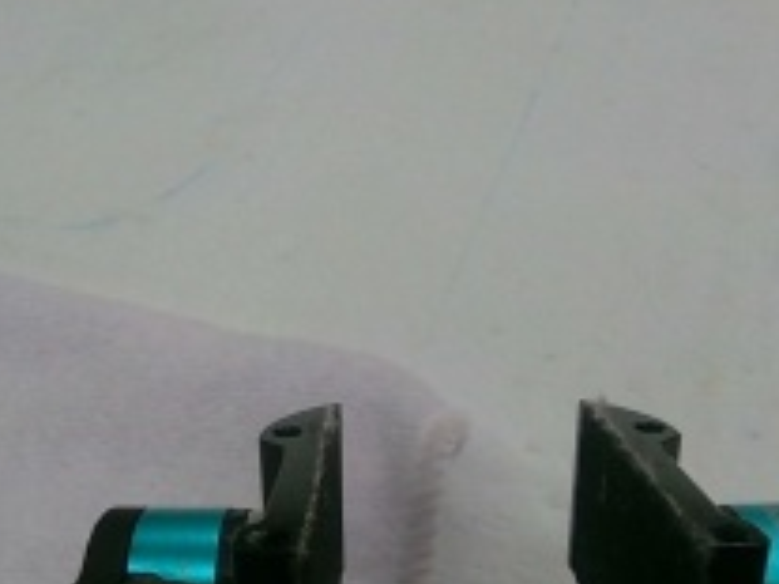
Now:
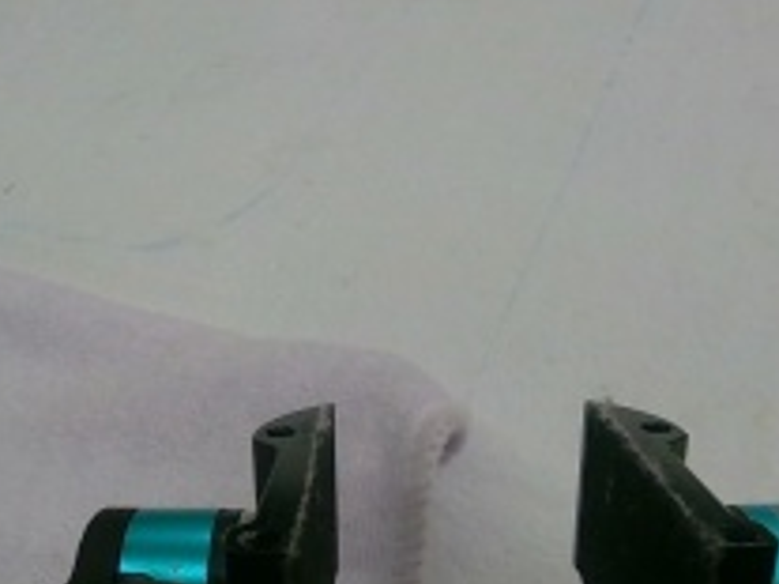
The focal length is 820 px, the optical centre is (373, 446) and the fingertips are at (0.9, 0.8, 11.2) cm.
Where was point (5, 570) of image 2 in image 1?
out of view
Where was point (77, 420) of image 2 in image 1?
[50, 427]
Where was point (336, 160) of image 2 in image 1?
[278, 132]
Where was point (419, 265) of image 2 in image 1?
[364, 238]
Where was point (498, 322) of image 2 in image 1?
[444, 293]
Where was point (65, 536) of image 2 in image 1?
[44, 549]
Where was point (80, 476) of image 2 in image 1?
[56, 486]
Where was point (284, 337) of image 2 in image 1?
[261, 331]
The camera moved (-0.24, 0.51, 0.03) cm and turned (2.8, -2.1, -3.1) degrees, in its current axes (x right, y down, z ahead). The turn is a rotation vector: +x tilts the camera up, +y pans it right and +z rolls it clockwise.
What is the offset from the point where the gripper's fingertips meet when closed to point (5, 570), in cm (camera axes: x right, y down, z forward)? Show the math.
Match in image 1: out of view, so can't triangulate
Depth ≈ 15.4 cm
Right of the camera = (x − centre x) × depth ÷ focal length = (5 − 373) × 15.4 ÷ 820 = -6.9 cm
Down from the camera = (y − centre y) × depth ÷ focal length = (570 − 446) × 15.4 ÷ 820 = 2.3 cm
From the fingertips = (right, down, depth) − fingertips = (-6.9, 2.3, 15.4) − (0.9, 0.8, 11.2) = (-7.8, 1.5, 4.2) cm
Between the fingers? no
